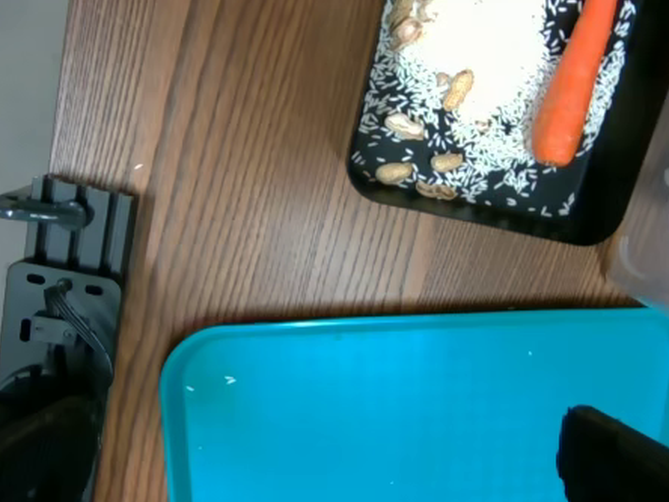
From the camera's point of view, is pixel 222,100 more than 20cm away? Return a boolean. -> true
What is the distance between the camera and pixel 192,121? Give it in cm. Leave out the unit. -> 31.5
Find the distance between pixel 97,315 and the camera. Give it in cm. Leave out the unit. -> 31.1
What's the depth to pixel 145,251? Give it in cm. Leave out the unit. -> 33.0
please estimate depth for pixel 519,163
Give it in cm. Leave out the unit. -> 34.2
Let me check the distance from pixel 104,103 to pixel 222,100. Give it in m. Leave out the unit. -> 0.073
